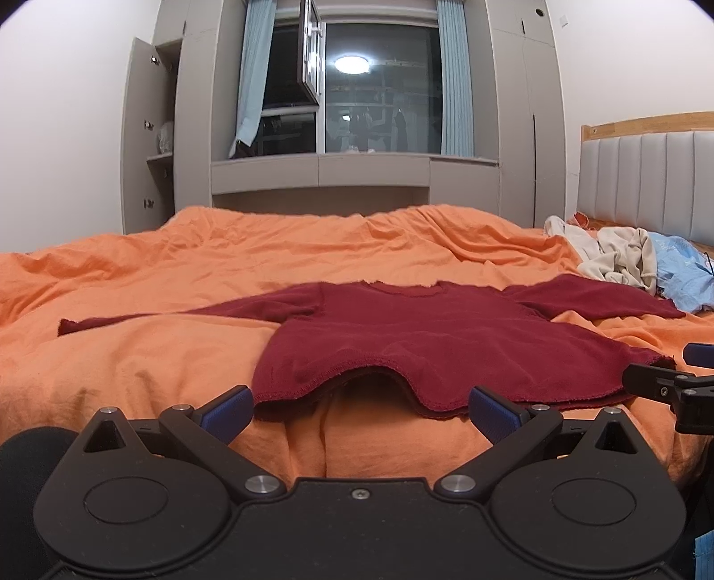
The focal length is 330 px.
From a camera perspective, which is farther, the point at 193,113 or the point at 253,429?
the point at 193,113

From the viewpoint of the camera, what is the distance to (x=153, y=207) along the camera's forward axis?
1.938 metres

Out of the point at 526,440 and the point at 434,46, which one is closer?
the point at 526,440

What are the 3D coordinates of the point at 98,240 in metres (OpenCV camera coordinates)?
(-0.747, -0.190, 0.713)

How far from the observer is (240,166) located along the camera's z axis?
183.3cm

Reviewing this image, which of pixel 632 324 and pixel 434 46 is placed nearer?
pixel 632 324

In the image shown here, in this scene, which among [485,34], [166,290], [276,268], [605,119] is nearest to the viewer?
[166,290]

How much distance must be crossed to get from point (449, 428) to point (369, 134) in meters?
2.843

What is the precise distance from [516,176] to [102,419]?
231.5cm

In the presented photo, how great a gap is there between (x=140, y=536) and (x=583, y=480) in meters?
0.086

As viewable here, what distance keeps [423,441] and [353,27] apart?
321.0 cm

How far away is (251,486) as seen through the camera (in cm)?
5.9

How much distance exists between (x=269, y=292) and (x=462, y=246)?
665 millimetres

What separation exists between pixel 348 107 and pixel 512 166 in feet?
4.848

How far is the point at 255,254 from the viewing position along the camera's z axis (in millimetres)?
1075

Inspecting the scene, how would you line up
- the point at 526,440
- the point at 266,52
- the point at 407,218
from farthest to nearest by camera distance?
the point at 266,52, the point at 407,218, the point at 526,440

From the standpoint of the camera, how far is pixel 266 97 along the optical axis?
2200 mm

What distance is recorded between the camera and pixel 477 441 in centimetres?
18.5

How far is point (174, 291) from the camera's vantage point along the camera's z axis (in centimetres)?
62.7

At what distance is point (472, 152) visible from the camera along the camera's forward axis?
224.9 centimetres

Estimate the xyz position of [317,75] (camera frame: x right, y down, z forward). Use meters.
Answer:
(-0.360, -1.874, 2.202)

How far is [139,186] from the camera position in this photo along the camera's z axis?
5.724 feet

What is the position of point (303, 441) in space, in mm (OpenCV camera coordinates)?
(-37, 85, 198)
